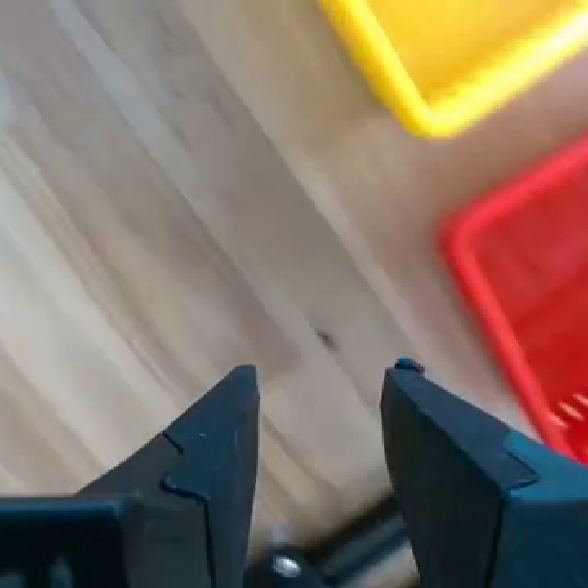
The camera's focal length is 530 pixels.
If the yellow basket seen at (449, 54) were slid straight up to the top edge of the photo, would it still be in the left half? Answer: No.
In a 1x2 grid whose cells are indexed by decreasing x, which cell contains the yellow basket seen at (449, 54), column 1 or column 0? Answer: Column 0.
